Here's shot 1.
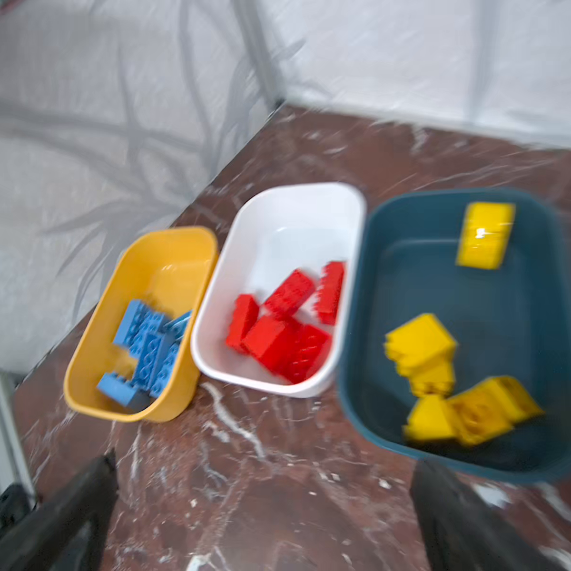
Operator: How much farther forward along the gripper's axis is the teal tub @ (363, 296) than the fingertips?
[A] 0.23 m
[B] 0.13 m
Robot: A
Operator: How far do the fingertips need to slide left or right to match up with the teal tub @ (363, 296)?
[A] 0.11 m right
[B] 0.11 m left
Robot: A
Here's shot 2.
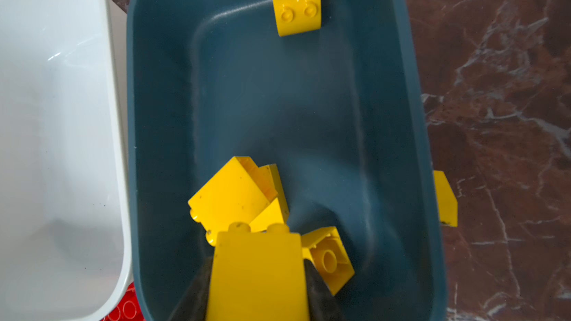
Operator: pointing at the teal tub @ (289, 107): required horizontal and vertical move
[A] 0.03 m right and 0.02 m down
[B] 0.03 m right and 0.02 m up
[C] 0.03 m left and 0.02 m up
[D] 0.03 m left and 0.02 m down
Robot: B
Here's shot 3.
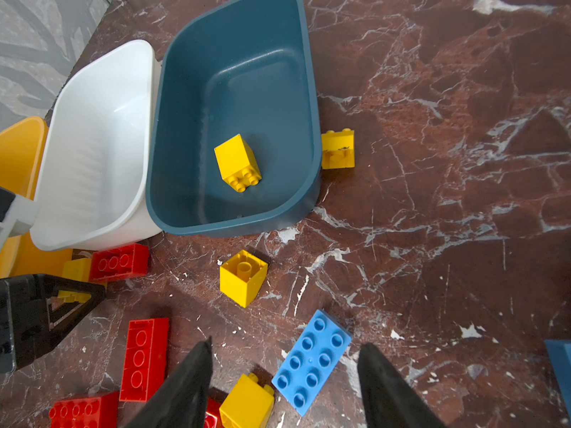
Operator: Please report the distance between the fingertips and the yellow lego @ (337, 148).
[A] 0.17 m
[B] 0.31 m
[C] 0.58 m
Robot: A
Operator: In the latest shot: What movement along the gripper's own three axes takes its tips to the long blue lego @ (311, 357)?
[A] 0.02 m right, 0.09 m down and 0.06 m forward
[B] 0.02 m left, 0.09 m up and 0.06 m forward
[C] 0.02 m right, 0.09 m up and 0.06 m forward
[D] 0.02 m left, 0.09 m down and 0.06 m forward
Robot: A
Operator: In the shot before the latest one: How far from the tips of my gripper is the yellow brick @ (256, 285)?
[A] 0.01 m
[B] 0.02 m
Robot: B
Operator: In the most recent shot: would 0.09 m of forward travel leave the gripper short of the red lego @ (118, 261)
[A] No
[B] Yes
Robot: B
